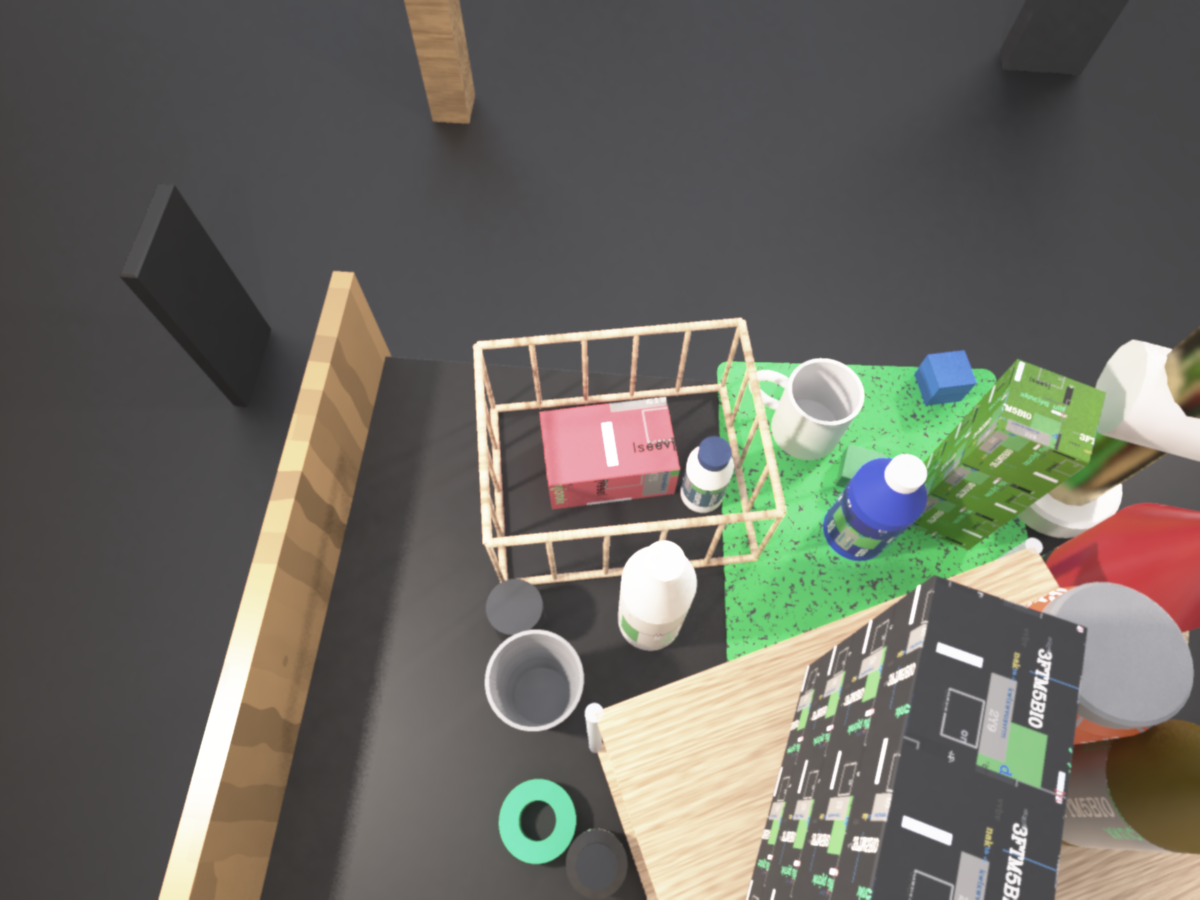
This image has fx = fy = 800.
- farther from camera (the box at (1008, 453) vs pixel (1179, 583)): box at (1008, 453)
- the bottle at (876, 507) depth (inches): 27
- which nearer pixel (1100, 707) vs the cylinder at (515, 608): pixel (1100, 707)
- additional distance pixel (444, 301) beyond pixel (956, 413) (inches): 46
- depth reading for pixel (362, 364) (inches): 32
